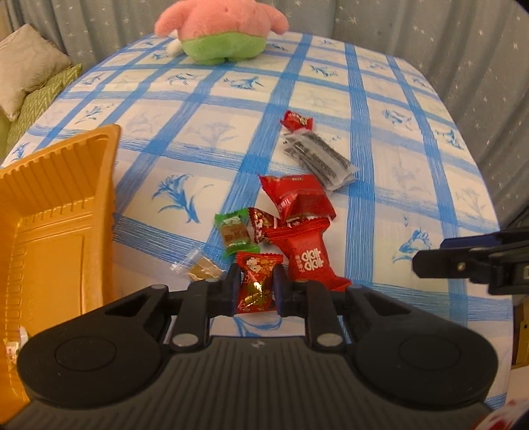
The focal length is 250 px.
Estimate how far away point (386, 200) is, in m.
0.232
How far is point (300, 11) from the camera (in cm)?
49.9
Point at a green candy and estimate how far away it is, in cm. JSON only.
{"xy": [235, 233], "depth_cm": 19.2}
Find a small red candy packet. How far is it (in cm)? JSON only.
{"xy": [257, 285], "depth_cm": 14.7}
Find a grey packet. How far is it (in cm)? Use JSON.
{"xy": [319, 159], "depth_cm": 23.1}
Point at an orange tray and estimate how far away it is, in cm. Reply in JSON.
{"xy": [56, 212], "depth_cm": 20.9}
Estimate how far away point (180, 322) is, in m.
0.067
